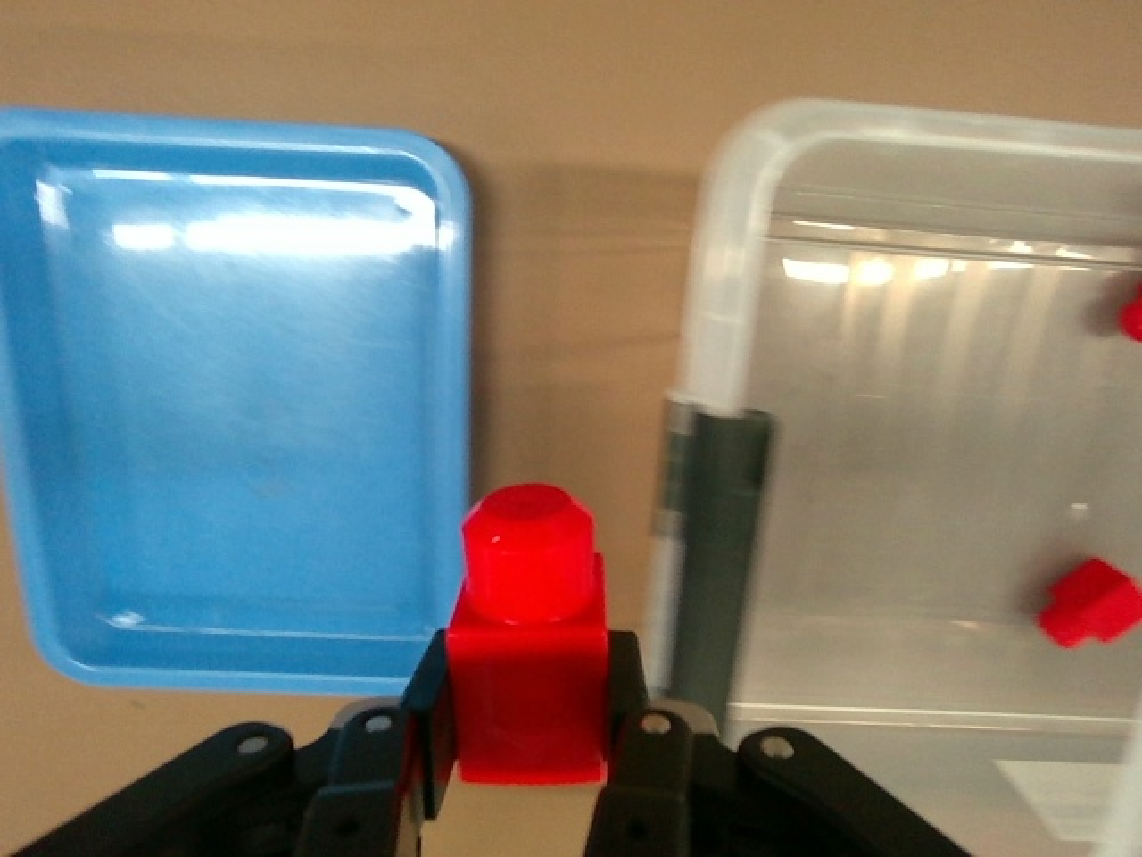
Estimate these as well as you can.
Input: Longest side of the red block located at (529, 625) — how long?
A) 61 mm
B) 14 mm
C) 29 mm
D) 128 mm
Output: A)
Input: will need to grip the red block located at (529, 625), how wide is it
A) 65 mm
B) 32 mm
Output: B)
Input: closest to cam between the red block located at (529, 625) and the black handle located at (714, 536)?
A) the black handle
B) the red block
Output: B)
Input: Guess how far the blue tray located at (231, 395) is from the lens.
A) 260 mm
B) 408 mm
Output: B)
